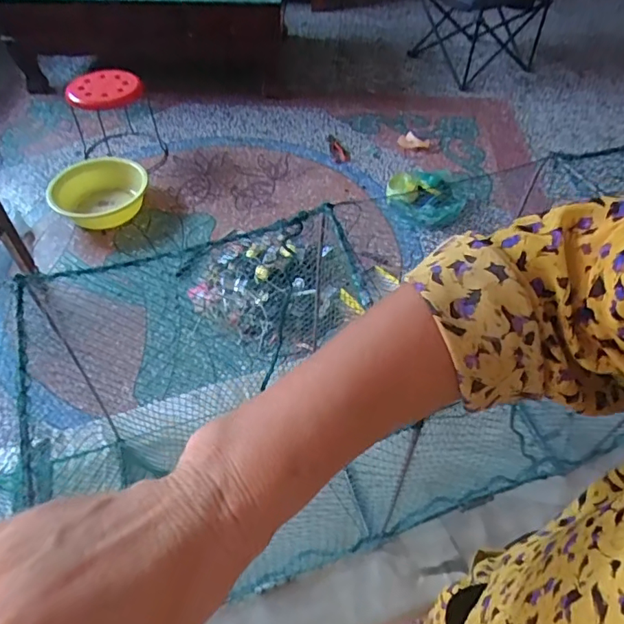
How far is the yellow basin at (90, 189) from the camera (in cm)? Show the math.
Endpoints: (45, 193), (145, 193)
Real span ≈ 35.3 cm
Apparent span = 145 - 45 = 100 px
Focal length ≈ 500 px
Depth = focal length · real span / apparent span = 500 · 35.3 / 100 = 176.5 cm
